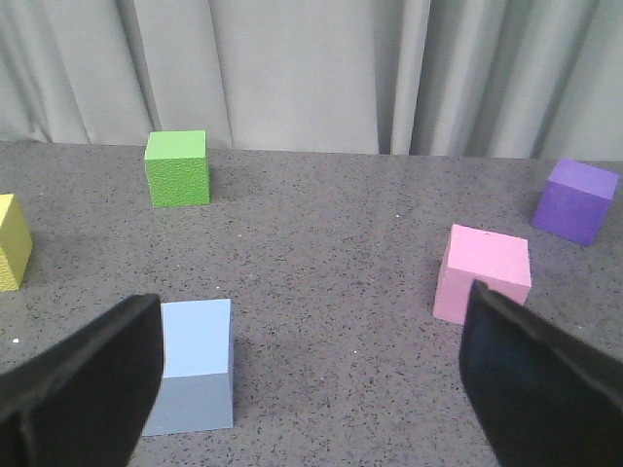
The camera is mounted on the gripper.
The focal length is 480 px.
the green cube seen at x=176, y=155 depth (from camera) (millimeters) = 495
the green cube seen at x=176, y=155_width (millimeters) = 62
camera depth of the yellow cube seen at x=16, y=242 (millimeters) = 421
